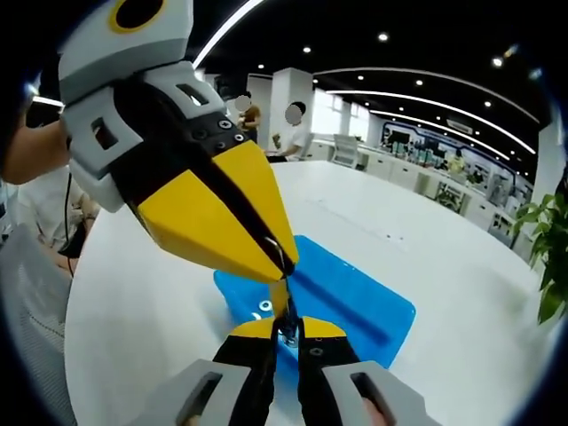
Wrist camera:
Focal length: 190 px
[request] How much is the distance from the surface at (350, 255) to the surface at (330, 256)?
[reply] approx. 10.6 centimeters
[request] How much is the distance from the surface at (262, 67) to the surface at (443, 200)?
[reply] approx. 495.8 centimeters
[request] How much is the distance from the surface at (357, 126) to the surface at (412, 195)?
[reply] approx. 529.4 centimeters
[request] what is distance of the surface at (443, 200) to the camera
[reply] approx. 312.9 centimeters
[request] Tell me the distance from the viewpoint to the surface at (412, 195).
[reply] approx. 66.7 centimeters
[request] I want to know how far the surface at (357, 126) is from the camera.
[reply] approx. 481.8 centimeters
